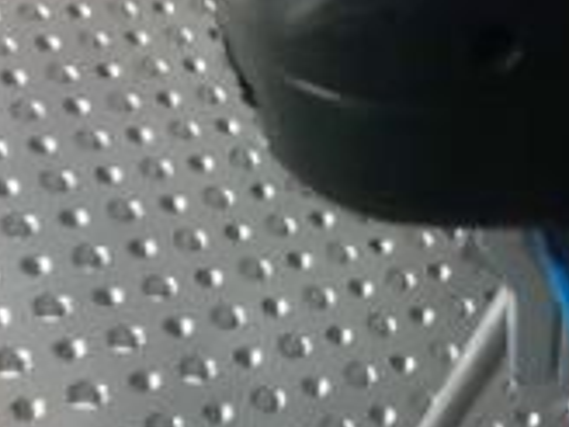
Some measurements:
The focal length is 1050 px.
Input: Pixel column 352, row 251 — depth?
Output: That's 33 centimeters.
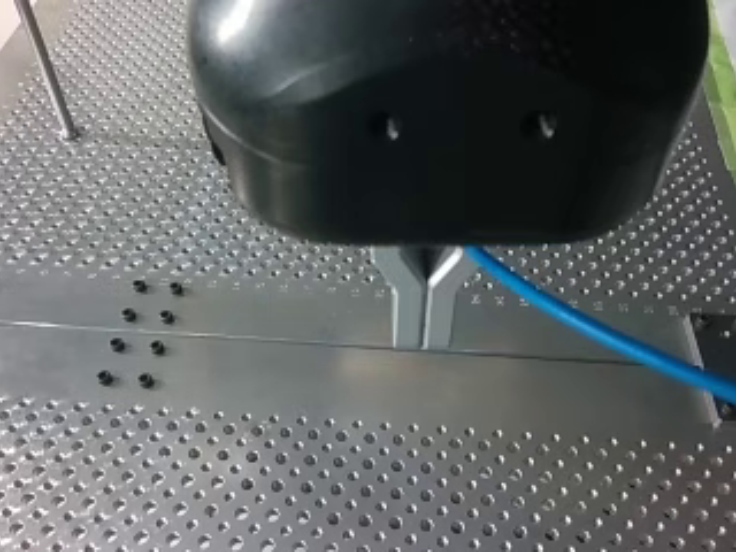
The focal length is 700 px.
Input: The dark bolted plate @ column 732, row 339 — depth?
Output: That's 55 centimeters.
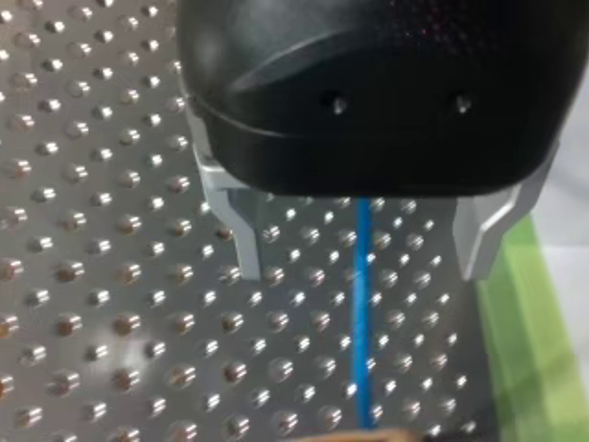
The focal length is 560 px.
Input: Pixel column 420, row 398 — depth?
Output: That's 25 centimeters.
